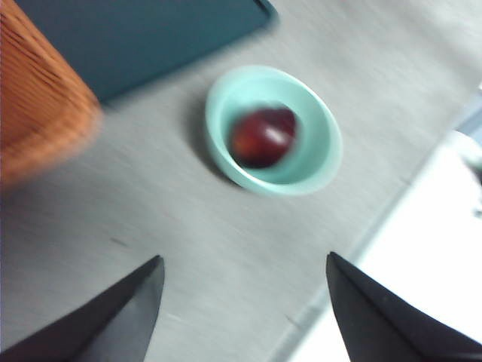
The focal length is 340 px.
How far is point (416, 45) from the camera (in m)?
0.522
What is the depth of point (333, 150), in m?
0.320
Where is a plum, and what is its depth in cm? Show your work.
Location: (261, 136)
Endpoints: (230, 138), (295, 138)
Span in the image = 295 - 230 = 65 px
Actual span ~ 6.0 cm
Distance from the camera = focal length * actual span / span in the image = 340 * 6.0 / 65 = 31.4 cm
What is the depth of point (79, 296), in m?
0.243
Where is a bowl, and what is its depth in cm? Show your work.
Location: (316, 161)
Endpoints: (273, 68), (273, 194)
Span in the image = 194 - 68 = 126 px
Actual span ~ 12.3 cm
Distance from the camera = focal length * actual span / span in the image = 340 * 12.3 / 126 = 33.2 cm
